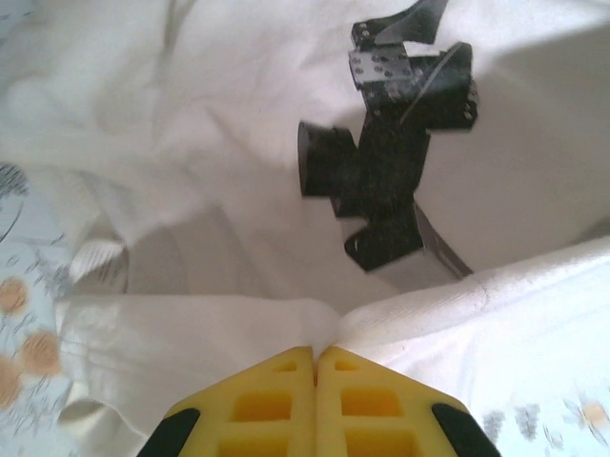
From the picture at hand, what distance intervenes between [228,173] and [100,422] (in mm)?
160

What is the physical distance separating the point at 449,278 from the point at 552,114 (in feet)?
0.325

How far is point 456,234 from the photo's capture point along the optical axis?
0.196 m

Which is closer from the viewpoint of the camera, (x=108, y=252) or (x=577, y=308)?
(x=577, y=308)

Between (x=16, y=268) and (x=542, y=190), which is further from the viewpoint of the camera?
(x=16, y=268)

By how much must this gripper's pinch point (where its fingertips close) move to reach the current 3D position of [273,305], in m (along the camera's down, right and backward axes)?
(0.006, -0.020, -0.102)

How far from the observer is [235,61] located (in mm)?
196

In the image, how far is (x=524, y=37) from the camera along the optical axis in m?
0.186

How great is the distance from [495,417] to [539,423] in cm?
2.5

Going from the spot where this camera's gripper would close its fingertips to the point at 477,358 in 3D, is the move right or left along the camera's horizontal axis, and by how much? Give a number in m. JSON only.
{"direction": "right", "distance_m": 0.083}

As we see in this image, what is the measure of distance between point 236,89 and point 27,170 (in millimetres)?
127

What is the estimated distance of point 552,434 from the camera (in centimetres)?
20.3

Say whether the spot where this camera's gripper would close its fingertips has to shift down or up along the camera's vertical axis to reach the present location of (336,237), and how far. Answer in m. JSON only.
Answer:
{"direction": "up", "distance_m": 0.030}

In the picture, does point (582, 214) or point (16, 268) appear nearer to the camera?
point (582, 214)

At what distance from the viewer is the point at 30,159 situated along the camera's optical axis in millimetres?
198

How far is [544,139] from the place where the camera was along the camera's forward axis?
7.48 inches

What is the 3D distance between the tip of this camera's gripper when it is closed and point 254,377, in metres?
0.024

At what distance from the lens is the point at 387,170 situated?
0.195 m

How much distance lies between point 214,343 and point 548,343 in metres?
0.171

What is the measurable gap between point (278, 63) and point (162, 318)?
145 mm

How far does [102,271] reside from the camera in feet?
0.661

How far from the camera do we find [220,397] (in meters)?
0.067

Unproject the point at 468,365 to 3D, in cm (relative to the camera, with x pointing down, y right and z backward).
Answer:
(6.8, 8.0, -18.5)

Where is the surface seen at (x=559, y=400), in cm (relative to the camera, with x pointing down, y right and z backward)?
(9.4, 13.7, -20.1)

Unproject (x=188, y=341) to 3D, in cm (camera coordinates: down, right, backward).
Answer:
(5.8, -6.2, -19.0)
